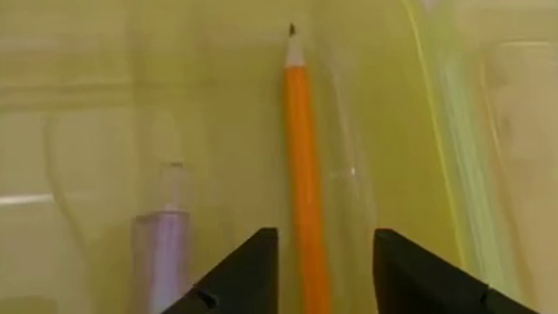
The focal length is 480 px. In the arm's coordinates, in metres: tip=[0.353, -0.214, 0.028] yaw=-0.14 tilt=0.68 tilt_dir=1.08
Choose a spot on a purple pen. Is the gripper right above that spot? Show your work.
Purple pen: pixel (164, 251)
Where the gripper would land: (304, 254)
Gap right in the picture: about -0.037 m
Gap up in the picture: about 0.000 m
Picture right, in the arm's axes = (cos(yaw), sin(yaw)) = (cos(-0.14), sin(-0.14)) = (0.990, -0.140)
Picture up, in the arm's axes = (-sin(yaw), cos(yaw)) = (0.140, 0.990)
Move = gap right * picture right + gap up * picture up = -0.037 * (0.990, -0.140) + 0.000 * (0.140, 0.990) = (-0.037, 0.005) m
Target = tip + move = (0.353, -0.214) + (-0.037, 0.005) = (0.316, -0.209) m
Length of the move = sqrt((-0.037)^2 + 0.005^2) = 0.037 m
Lined up (within 0.02 m)? 0.037 >= 0.02, so no
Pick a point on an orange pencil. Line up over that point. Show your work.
Orange pencil: pixel (300, 149)
Where the gripper would land: (304, 254)
Gap right in the picture: about -0.002 m
Gap up in the picture: about 0.029 m
Picture right, in the arm's axes = (cos(yaw), sin(yaw)) = (cos(-0.14), sin(-0.14)) = (0.990, -0.140)
Picture up, in the arm's axes = (-sin(yaw), cos(yaw)) = (0.140, 0.990)
Move = gap right * picture right + gap up * picture up = -0.002 * (0.990, -0.140) + 0.029 * (0.140, 0.990) = (0.002, 0.029) m
Target = tip + move = (0.353, -0.214) + (0.002, 0.029) = (0.355, -0.185) m
Length of the move = sqrt(0.002^2 + 0.029^2) = 0.029 m
Lined up before the move (within 0.02 m)? 0.029 >= 0.02, so no
